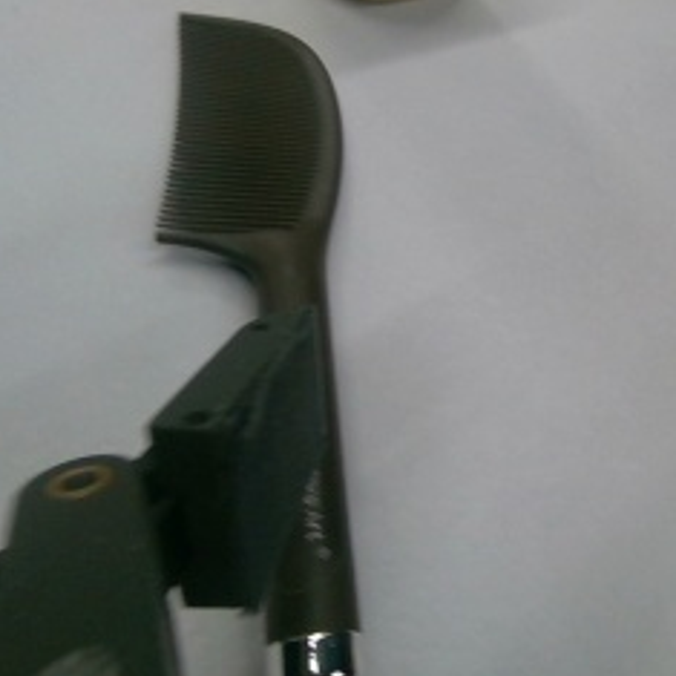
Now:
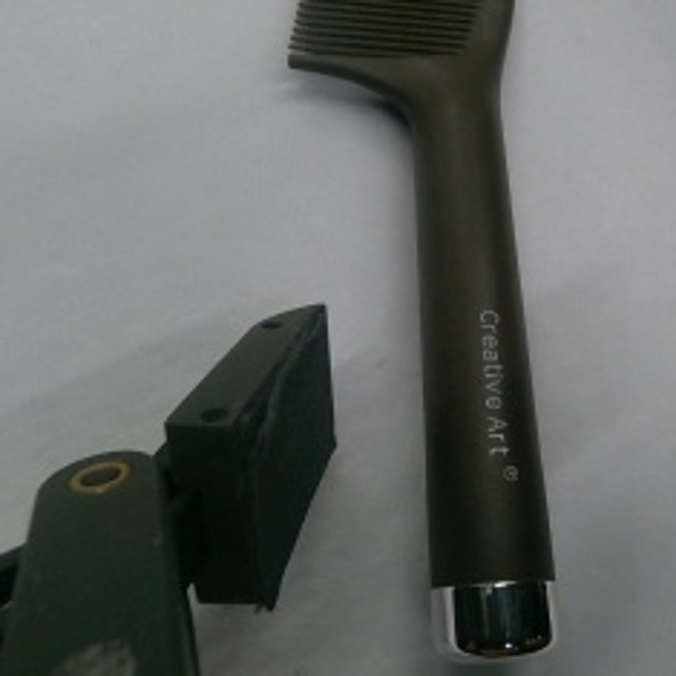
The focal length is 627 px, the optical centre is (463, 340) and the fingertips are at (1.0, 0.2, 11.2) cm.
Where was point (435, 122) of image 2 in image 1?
[274, 281]
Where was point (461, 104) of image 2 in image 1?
[295, 268]
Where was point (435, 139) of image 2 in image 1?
[274, 295]
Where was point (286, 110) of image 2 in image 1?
[153, 274]
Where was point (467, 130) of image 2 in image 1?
[298, 288]
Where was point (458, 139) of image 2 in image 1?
[291, 296]
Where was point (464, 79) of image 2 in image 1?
[298, 247]
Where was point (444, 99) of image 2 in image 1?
[281, 263]
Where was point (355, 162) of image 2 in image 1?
[209, 314]
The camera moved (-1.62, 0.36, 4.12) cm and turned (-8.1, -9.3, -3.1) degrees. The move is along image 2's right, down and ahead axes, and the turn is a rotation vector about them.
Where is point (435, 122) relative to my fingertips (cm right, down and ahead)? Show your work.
Same point in image 1: (274, 281)
Lens distortion: small
Without the rotation = (274, 281) rotated by (8.1, 9.3, 3.1) degrees = (383, 186)
Parallax in y = 186 - 122 = 64 px
Pixels from centre = 186 - 340 = -154 px
Depth = (focal length · move down - pixels from centre · move ahead) / parallax = (627 · 0.36 - (-154) · 4.12) / 64 = (225.72 - (-634.48)) / 64 = 860.2 / 64 = 13.4 cm
Right of the camera = (x - centre x) · depth / focal length = (435 - 463) · 13.4 / 627 = -0.6 cm
Down from the camera = (y - centre y) · depth / focal length = (122 - 340) · 13.4 / 627 = -4.7 cm
Offset = (right, down, depth) - fingertips = (-0.6, -4.7, 13.4) - (1.0, 0.2, 11.2) = (-1.6, -4.9, 2.2) cm
Between the fingers? no
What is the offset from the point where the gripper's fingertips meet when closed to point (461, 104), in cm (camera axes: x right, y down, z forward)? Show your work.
Same point in image 1: (295, 268)
Lens distortion: small
Without the rotation = (295, 268) rotated by (8.1, 9.3, 3.1) degrees = (404, 173)
Parallax in y = 173 - 104 = 69 px
Pixels from centre = 173 - 340 = -167 px
Depth = (focal length · move down - pixels from centre · move ahead) / parallax = (627 · 0.36 - (-167) · 4.12) / 69 = (225.72 - (-688.04)) / 69 = 913.76 / 69 = 13.2 cm
Right of the camera = (x - centre x) · depth / focal length = (461 - 463) · 13.2 / 627 = 0.0 cm
Down from the camera = (y - centre y) · depth / focal length = (104 - 340) · 13.2 / 627 = -5.0 cm
Offset = (right, down, depth) - fingertips = (0.0, -5.0, 13.2) - (1.0, 0.2, 11.2) = (-1.0, -5.2, 2.0) cm
Between the fingers? no
